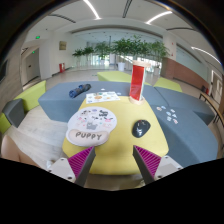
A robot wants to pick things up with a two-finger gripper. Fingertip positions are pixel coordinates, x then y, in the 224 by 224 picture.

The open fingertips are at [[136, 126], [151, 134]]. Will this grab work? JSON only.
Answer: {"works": false, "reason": "finger_hits_object"}

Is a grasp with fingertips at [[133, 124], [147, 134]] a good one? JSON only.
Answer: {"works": true}

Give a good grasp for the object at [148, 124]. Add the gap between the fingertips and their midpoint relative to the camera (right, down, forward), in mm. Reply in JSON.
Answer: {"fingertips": [[132, 123], [148, 134]], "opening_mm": 83, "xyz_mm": [116, 71, 343]}

